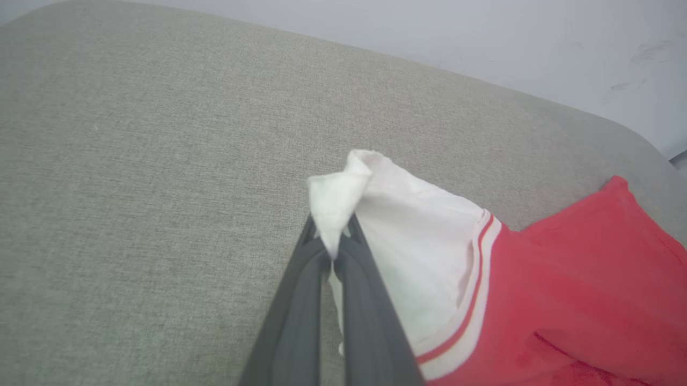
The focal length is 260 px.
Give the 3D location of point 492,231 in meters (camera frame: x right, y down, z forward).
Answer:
(0.127, 0.040, 0.217)

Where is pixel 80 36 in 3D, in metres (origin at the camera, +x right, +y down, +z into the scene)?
(-0.275, -0.157, 0.260)

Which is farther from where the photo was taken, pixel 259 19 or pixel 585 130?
pixel 259 19

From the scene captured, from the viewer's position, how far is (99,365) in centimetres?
12.3

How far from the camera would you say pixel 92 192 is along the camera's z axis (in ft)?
0.54

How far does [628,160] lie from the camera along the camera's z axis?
0.39 m

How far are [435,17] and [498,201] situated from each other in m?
0.44

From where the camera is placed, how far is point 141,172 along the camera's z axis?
0.593 feet

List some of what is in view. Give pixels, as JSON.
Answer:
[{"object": "white sleeve", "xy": [413, 252]}]

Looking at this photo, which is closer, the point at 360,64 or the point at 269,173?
the point at 269,173

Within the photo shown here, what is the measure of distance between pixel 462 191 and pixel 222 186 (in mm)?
205

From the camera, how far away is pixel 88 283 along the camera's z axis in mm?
139

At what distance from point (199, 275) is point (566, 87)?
2.793 feet

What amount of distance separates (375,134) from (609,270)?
0.816 feet

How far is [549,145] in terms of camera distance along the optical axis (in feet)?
1.10

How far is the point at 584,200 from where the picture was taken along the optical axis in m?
0.28

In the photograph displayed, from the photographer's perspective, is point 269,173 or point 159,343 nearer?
point 159,343

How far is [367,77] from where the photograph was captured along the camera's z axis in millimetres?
329
